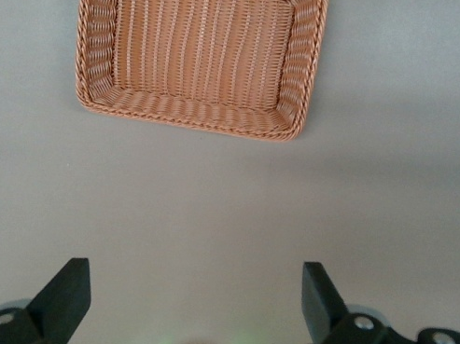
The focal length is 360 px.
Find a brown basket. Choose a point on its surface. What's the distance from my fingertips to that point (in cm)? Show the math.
Where the fingertips would meet: pixel (196, 281), depth ≈ 16.4 cm
Brown basket: pixel (196, 38), depth ≈ 56.9 cm
Forward = object depth − fingertip depth = 56.9 − 16.4 = 40.5 cm
Right of the fingertips ≈ -2.6 cm
Down from the fingertips ≈ -22.9 cm
Straight-line distance = √(forward² + right² + down²) = √(40.5² + (-2.6)² + (-22.9)²) = 46.6 cm
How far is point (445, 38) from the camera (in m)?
0.564
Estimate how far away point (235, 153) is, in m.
0.612
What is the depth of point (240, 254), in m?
0.654
